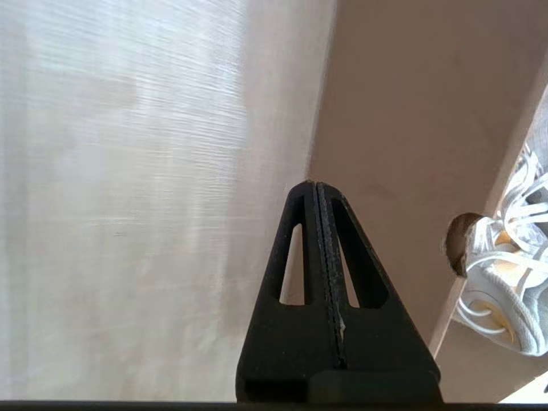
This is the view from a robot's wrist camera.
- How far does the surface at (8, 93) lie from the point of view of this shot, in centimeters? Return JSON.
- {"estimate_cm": 14.6}
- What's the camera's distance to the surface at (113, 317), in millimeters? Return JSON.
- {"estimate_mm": 207}
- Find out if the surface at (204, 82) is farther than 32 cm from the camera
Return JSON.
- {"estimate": false}
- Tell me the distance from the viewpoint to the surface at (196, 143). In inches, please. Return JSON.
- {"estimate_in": 7.6}
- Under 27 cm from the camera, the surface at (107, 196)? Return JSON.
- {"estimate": true}
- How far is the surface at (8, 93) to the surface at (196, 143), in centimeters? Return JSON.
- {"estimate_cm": 7.9}
